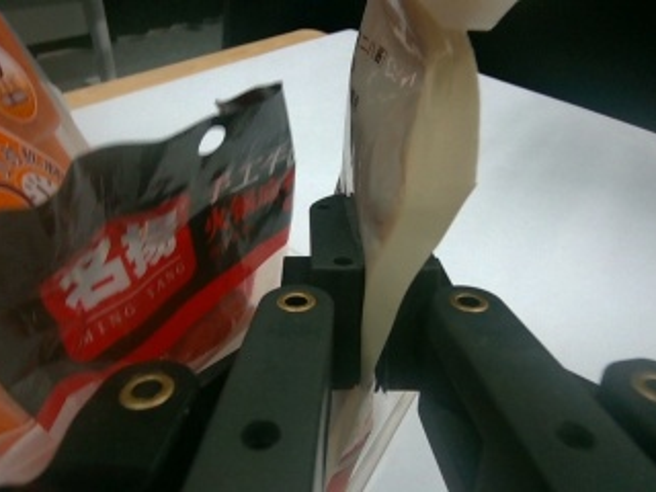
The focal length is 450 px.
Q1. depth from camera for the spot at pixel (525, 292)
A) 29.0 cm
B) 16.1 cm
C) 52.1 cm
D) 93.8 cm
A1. A)

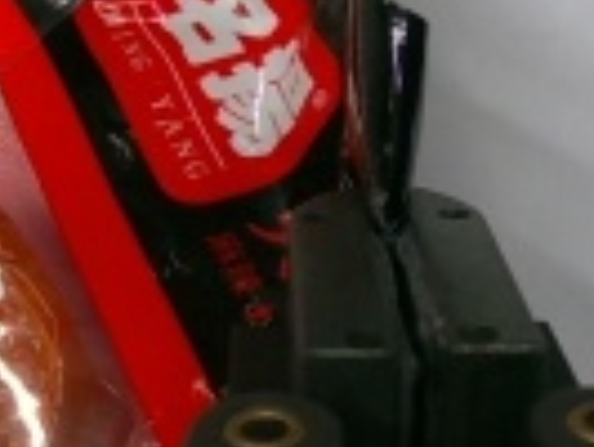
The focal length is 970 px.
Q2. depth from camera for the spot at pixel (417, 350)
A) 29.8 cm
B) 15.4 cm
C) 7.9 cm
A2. C)

